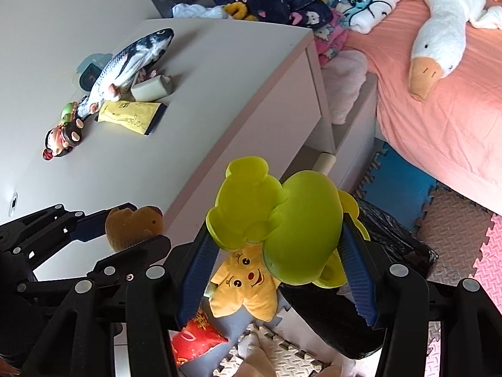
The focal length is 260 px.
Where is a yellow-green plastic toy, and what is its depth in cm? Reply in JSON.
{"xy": [296, 218], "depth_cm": 10.4}
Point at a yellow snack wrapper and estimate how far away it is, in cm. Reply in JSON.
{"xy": [140, 117], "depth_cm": 29.7}
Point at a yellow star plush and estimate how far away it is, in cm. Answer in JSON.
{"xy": [243, 279], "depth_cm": 78.7}
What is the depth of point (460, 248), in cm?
71.3
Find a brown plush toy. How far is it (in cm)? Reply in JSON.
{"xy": [128, 227], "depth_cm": 14.6}
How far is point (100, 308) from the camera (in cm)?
5.8
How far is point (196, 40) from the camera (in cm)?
37.8
